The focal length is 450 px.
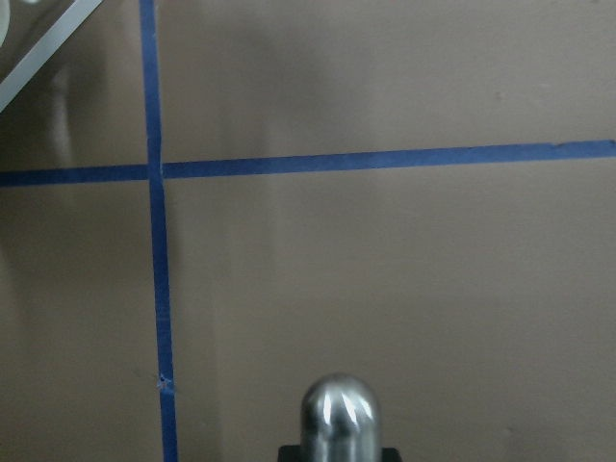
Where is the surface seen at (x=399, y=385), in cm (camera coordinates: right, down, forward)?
(5.4, 9.0, 26.4)

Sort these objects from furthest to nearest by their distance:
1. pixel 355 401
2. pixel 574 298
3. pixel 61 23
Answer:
pixel 61 23
pixel 574 298
pixel 355 401

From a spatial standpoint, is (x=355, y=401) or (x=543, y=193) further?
(x=543, y=193)

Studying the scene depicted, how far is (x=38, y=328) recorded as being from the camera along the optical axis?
0.29 metres

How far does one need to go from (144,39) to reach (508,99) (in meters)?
0.22

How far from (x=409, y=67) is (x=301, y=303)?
0.497 ft

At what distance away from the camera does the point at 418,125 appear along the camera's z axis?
0.26m

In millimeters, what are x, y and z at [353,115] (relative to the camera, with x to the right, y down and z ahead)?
(26, -69, 263)

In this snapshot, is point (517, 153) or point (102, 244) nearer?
point (517, 153)

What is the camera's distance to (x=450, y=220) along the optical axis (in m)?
0.26

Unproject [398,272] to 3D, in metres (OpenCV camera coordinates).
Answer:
(0.053, 0.023, 0.262)

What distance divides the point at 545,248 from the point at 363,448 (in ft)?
0.52

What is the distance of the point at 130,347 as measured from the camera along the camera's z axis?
0.28 m

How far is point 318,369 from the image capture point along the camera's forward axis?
269 mm

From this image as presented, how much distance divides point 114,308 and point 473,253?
0.22 m

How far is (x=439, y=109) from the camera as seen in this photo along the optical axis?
25.7cm

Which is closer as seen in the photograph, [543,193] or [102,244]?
[543,193]

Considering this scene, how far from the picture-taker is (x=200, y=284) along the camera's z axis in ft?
0.91

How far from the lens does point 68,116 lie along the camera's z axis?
0.932 ft

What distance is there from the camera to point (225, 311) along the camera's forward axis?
0.28 meters

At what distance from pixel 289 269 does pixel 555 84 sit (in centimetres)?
18.4

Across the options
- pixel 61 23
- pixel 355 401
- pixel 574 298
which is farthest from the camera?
pixel 61 23

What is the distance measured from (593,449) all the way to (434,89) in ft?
0.74
